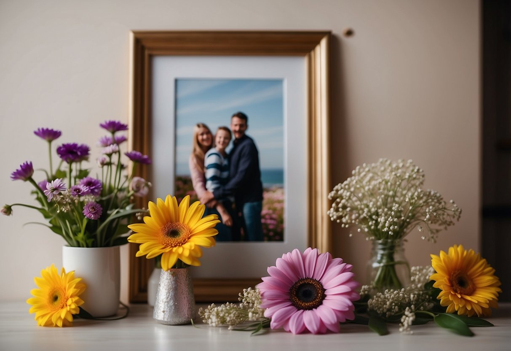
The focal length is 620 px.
quick check: the bouquet of purple flowers near (84, 191) or the gold picture frame near (314, 127) closer to cam? Answer: the bouquet of purple flowers
How far is the clear glass jar near (388, 265) from where the picture was taken? Answer: 726 millimetres
Camera distance of the spot at pixel (303, 74)? Answer: 786 millimetres
Depth reading at the white textured vase near (96, 276)? Answer: 697 millimetres
How far is the family photo near (233, 154) from where the picture was taken? Answer: 779 millimetres
Determine whether the framed photograph near (272, 127) is positioned at a distance of less than 380 millimetres from the camera. Reply YES or NO. Answer: NO
